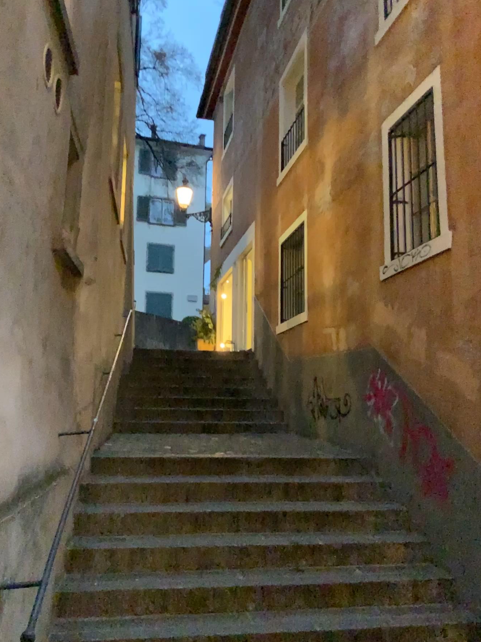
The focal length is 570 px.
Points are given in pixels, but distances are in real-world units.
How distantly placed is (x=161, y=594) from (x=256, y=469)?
56.8 inches

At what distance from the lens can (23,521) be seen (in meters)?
2.64

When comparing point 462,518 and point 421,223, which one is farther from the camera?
point 421,223

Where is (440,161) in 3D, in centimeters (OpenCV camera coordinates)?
(149, -119, 426)

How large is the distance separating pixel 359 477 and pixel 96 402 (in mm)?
2338

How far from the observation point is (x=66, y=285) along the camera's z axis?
14.7ft

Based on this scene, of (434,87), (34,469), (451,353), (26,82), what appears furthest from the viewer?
(434,87)

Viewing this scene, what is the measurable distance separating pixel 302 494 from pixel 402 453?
0.86m

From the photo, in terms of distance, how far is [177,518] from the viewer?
160 inches

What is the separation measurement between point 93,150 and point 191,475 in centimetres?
286

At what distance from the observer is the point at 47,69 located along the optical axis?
328cm

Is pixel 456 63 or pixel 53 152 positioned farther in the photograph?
pixel 456 63

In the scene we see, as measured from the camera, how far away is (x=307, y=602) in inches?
142

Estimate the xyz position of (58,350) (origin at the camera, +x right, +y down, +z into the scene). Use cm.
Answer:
(-130, 21, 407)

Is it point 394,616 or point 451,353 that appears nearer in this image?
point 394,616

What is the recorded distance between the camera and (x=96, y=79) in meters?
4.49

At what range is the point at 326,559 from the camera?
155 inches

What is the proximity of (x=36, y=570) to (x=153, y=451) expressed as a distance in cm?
210

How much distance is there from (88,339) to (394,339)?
2.59 m

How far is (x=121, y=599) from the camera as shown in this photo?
3450mm

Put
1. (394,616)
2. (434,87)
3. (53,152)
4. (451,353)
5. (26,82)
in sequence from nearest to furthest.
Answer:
1. (26,82)
2. (394,616)
3. (53,152)
4. (451,353)
5. (434,87)

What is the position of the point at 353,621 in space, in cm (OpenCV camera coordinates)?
(66, 176, 339)

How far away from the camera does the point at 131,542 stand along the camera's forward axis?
12.6ft
